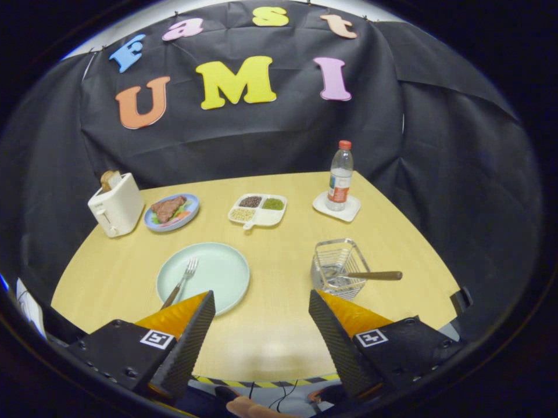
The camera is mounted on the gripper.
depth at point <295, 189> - 69.6 centimeters
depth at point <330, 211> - 53.9 centimeters
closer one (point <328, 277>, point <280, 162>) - Point <328, 277>
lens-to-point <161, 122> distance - 68.7 centimeters
